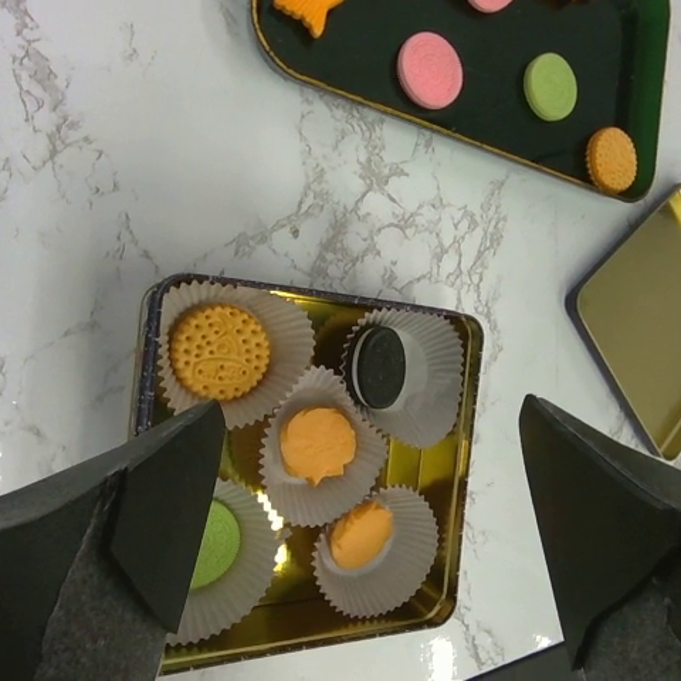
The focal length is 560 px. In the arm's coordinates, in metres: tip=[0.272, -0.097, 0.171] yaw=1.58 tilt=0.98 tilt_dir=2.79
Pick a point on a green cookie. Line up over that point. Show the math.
Green cookie: at (219, 549)
Going straight down, the gripper lands at: (236, 384)
Error right in the image: about -0.008 m
Error up in the image: about -0.083 m
Image right, in the arm's axes = (cos(yaw), sin(yaw)) = (cos(1.58), sin(1.58)) = (-0.009, 1.000)
Image up, in the arm's axes = (-sin(yaw), cos(yaw)) = (-1.000, -0.009)
Move = error right * image right + error up * image up = -0.008 * (-0.009, 1.000) + (-0.083) * (-1.000, -0.009) = (0.083, -0.007) m
New position = tip + move = (0.272, -0.097) + (0.083, -0.007) = (0.355, -0.104) m
Distance to move = sqrt(0.083^2 + (-0.007)^2) = 0.083 m
Lined up already (within 0.02 m)? 0.083 >= 0.02, so no
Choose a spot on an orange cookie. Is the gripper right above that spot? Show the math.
Orange cookie: at (219, 344)
Going straight down, the gripper lands at: (236, 384)
Error right in the image: about -0.009 m
Error up in the image: about 0.020 m
Image right, in the arm's axes = (cos(yaw), sin(yaw)) = (cos(1.58), sin(1.58)) = (-0.009, 1.000)
Image up, in the arm's axes = (-sin(yaw), cos(yaw)) = (-1.000, -0.009)
Move = error right * image right + error up * image up = -0.009 * (-0.009, 1.000) + 0.020 * (-1.000, -0.009) = (-0.020, -0.009) m
New position = tip + move = (0.272, -0.097) + (-0.020, -0.009) = (0.252, -0.106) m
Distance to move = sqrt((-0.020)^2 + (-0.009)^2) = 0.022 m
Lined up (within 0.02 m)? 0.022 >= 0.02, so no
